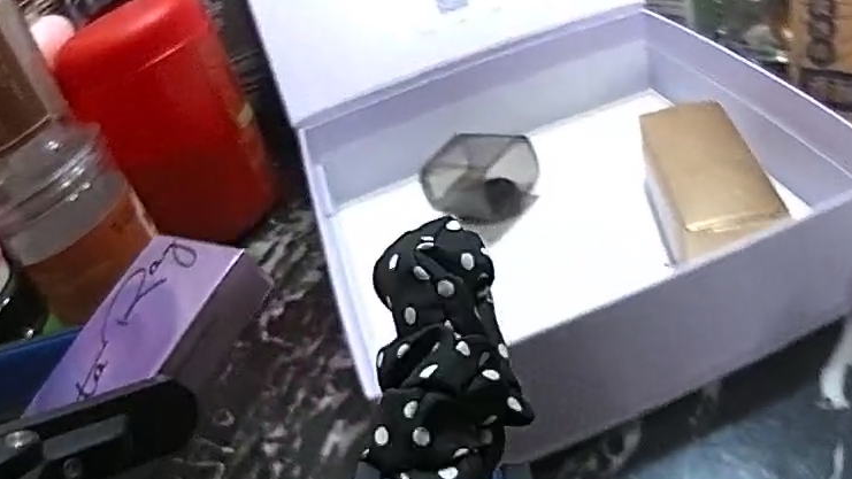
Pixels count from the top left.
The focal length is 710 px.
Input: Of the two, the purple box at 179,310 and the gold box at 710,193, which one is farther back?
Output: the gold box
